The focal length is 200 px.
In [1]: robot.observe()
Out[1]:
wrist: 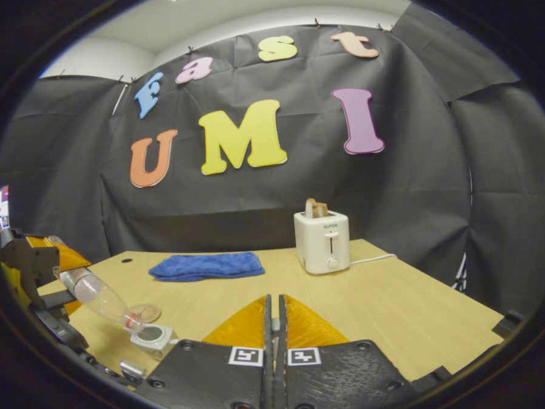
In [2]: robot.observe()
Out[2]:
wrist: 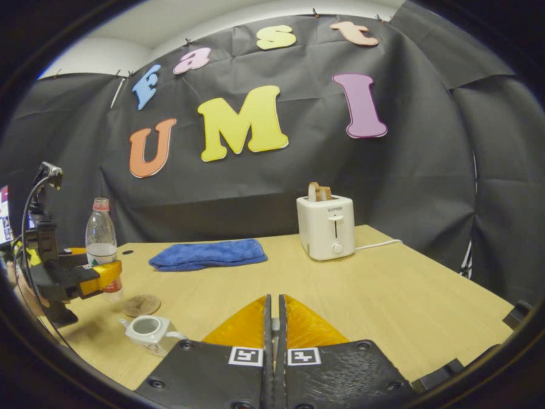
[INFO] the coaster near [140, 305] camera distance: 280mm.
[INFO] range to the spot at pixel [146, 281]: 404mm.
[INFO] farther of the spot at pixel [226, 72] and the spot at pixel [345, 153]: The spot at pixel [226, 72].
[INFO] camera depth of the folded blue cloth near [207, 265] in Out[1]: 547mm.
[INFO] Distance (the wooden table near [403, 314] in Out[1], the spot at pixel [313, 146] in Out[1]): 627mm.
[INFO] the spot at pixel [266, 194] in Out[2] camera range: 696mm.
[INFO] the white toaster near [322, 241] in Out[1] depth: 451mm.
